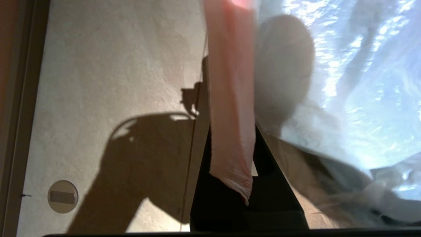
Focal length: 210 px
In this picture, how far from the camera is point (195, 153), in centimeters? 35.5 cm.
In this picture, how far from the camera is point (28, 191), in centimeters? 38.1 cm.
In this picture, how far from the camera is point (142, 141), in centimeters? 36.4 cm.
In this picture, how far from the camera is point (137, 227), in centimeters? 36.4 cm.
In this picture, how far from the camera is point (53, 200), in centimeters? 37.7 cm.
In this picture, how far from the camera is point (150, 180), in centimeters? 36.1 cm.
